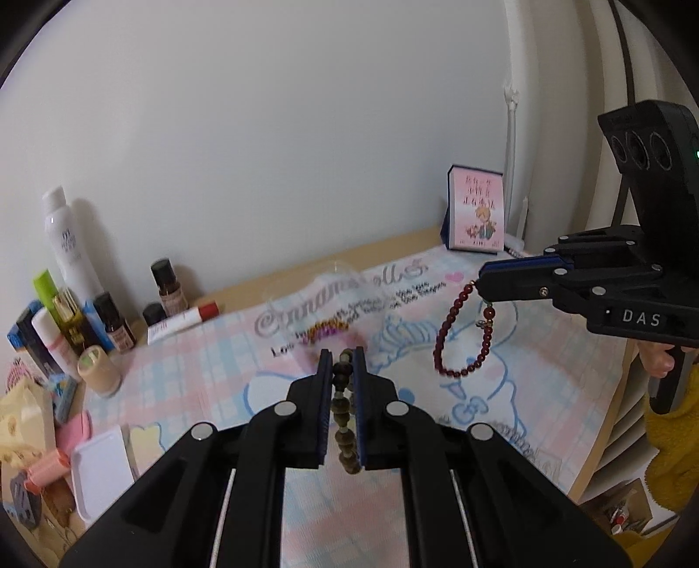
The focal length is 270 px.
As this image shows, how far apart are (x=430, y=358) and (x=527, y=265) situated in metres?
0.17

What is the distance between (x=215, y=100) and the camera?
262 millimetres

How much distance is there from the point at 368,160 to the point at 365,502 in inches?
18.75

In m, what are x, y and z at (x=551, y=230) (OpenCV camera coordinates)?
(0.535, -0.166, 0.534)

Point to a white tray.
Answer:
(103, 472)

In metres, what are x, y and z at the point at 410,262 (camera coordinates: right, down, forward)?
(0.105, -0.051, 0.426)

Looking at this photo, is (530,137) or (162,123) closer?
(162,123)

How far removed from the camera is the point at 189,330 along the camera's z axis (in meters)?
0.31

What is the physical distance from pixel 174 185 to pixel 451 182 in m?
0.46

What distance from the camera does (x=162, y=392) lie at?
22.6 cm

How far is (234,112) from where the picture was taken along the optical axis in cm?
28.6

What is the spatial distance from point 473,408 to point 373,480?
0.363ft

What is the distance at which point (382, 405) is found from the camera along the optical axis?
0.282 feet

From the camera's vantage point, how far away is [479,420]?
7.87 inches

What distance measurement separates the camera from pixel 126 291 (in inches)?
12.27

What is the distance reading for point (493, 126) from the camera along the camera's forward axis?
21.17 inches

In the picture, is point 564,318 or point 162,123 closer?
point 162,123
